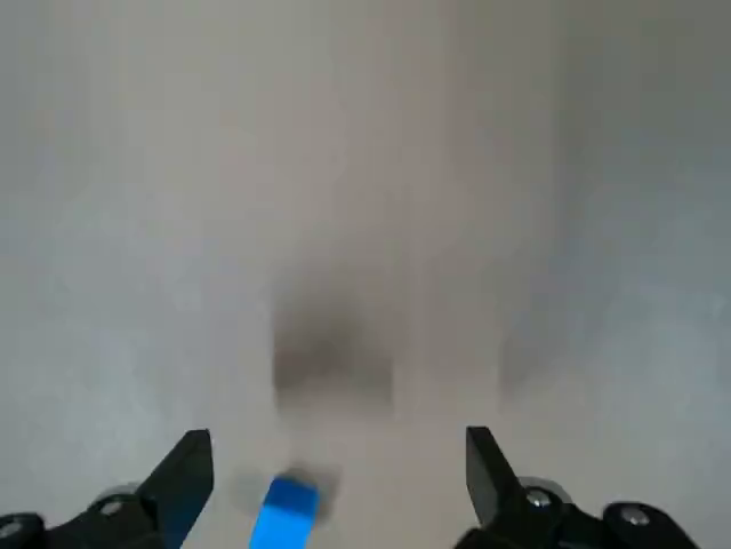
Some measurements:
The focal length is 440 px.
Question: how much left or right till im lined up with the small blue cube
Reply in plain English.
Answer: The off-center distance of the small blue cube from the gripper centerline is 20 mm left.

